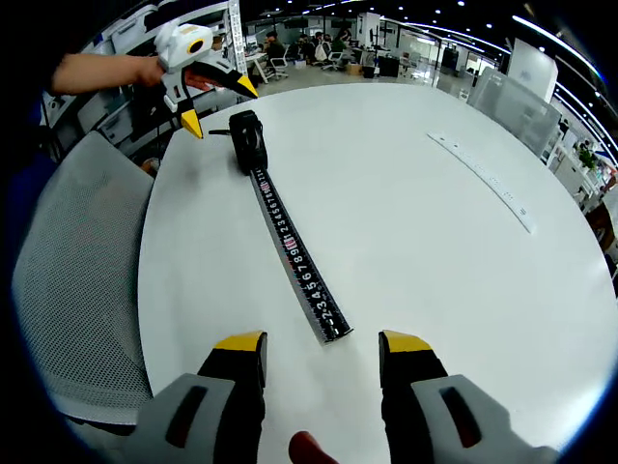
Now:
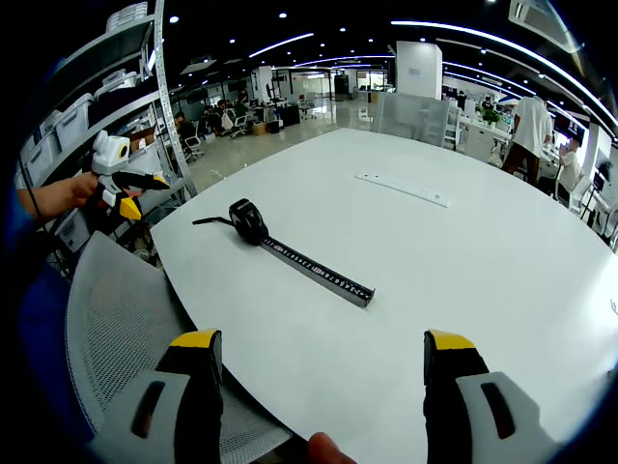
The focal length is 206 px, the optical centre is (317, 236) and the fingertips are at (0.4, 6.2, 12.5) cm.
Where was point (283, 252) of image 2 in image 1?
[266, 195]
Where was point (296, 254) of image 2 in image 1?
[279, 205]
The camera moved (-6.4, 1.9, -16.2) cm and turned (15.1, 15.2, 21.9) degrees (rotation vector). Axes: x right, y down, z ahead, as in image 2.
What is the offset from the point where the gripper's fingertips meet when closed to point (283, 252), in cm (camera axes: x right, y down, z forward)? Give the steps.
In image 1: (266, 195)
Lens distortion: small
With the camera's turn undone = (266, 195) rotated by (-15.1, -15.2, -21.9) degrees = (201, 283)
Shift in x = 201 - 283 = -82 px
Pixels from centre = 201 - 317 = -116 px
Depth = (focal length * move right - pixels from centre * move ahead) / shift = (206 * (-6.4) - (-116) * (-16.2)) / (-82) = (-1318.4 - 1879.2) / (-82) = -3197.6 / (-82) = 39.0 cm
Right of the camera = (x - centre x) * depth / focal length = (283 - 317) * 39.0 / 206 = -6.4 cm
Down from the camera = (y - centre y) * depth / focal length = (252 - 236) * 39.0 / 206 = 3.0 cm
From the fingertips = (right, down, depth) - fingertips = (-6.4, 3.0, 39.0) - (0.4, 6.2, 12.5) = (-6.8, -3.2, 26.5) cm
Between the fingers? no
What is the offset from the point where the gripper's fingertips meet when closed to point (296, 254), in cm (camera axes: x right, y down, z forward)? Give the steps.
In image 1: (279, 205)
Lens distortion: small
With the camera's turn undone = (279, 205) rotated by (-15.1, -15.2, -21.9) degrees = (220, 288)
Shift in x = 220 - 296 = -76 px
Pixels from centre = 220 - 317 = -97 px
Depth = (focal length * move right - pixels from centre * move ahead) / shift = (206 * (-6.4) - (-97) * (-16.2)) / (-76) = (-1318.4 - 1571.4) / (-76) = -2889.8 / (-76) = 38.0 cm
Right of the camera = (x - centre x) * depth / focal length = (296 - 317) * 38.0 / 206 = -3.9 cm
Down from the camera = (y - centre y) * depth / focal length = (254 - 236) * 38.0 / 206 = 3.3 cm
From the fingertips = (right, down, depth) - fingertips = (-3.9, 3.3, 38.0) - (0.4, 6.2, 12.5) = (-4.3, -2.9, 25.5) cm
Between the fingers? no
